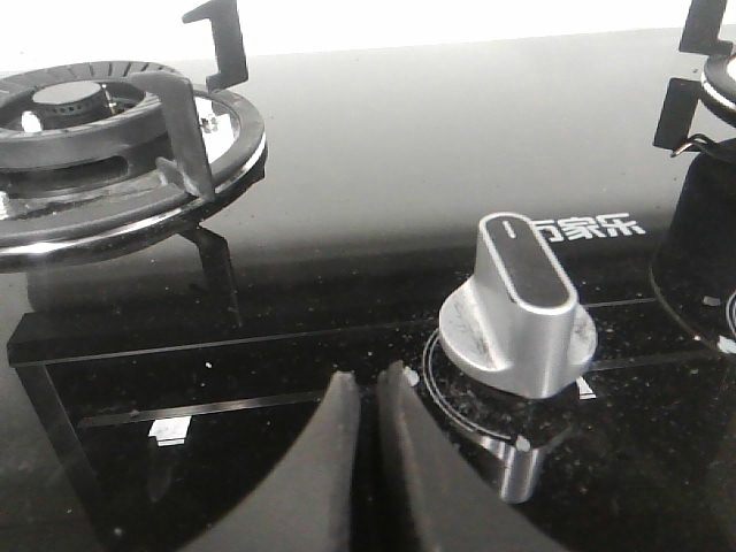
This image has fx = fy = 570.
> Should the silver knob be moved right or left so that it lands in the horizontal middle of the photo?
left
> What depth direction, closer to the camera or farther from it, takes the silver knob to the black pan support?
farther
> Which way across the photo must the black pan support be dragged so that it reaches the silver knob? Answer right or left.
right
> To get the black pan support onto the silver knob, is the required image direction down or up?
down
